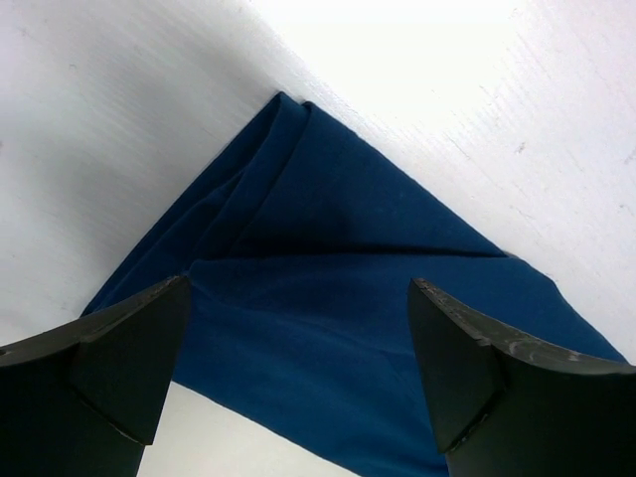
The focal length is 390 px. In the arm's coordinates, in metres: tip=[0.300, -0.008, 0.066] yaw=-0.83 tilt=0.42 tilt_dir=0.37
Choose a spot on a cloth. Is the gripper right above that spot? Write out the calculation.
Cloth: pixel (301, 238)
Where the gripper would land: (284, 231)
Gap right in the image ~ 0.009 m
Gap up in the image ~ -0.005 m
Image right, in the arm's axes = (cos(yaw), sin(yaw)) = (cos(-0.83), sin(-0.83)) = (0.675, -0.738)
Image up, in the arm's axes = (-sin(yaw), cos(yaw)) = (0.738, 0.675)
Move = gap right * image right + gap up * image up = 0.009 * (0.675, -0.738) + (-0.005) * (0.738, 0.675) = (0.002, -0.010) m
Target = tip + move = (0.300, -0.008) + (0.002, -0.010) = (0.302, -0.018) m
Length of the move = sqrt(0.002**2 + (-0.010)**2) = 0.010 m
Lined up (within 0.02 m)? 0.010 < 0.02, so yes
